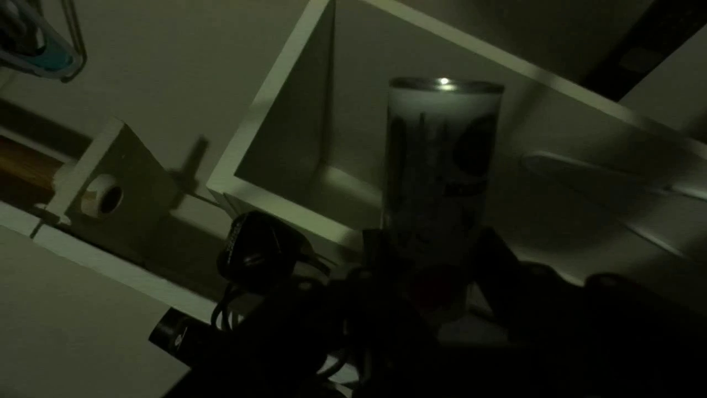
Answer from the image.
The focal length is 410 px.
Could you tell me how far apart point <459, 302> and point <570, 215> really are? No need to be exact.
Answer:
41 cm
Work out how far point <550, 130> is from point <104, 334>. No need to be exact.
Answer:
65 cm
Find the distance between point <104, 334> and the camera. No need to be exact.
Answer:
60 cm
